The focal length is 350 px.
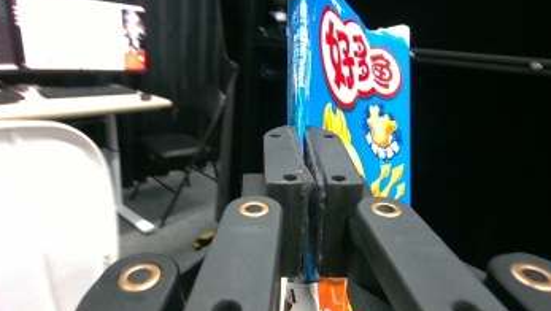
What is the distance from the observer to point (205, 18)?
236.6 cm

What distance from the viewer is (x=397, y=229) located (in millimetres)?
69

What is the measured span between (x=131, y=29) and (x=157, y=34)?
0.780 feet

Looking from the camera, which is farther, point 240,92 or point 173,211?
point 173,211

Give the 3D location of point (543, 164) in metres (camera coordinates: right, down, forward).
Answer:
(0.652, 0.021, 0.831)

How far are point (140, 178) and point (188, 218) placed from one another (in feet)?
1.69

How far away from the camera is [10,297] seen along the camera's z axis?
180 millimetres

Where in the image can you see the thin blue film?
(351, 94)

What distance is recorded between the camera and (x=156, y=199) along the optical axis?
2.29 m

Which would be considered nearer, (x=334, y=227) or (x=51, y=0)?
(x=334, y=227)

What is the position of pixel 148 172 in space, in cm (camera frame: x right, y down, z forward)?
(-88.9, 11.7, 240.3)

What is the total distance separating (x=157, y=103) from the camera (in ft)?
5.64

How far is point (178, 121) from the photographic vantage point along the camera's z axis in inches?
94.84

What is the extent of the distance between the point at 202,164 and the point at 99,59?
907 mm

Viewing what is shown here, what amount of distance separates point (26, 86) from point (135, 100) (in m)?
0.50

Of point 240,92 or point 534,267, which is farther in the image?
point 240,92

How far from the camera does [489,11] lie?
0.82 m

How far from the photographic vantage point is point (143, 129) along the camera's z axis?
231.8 cm
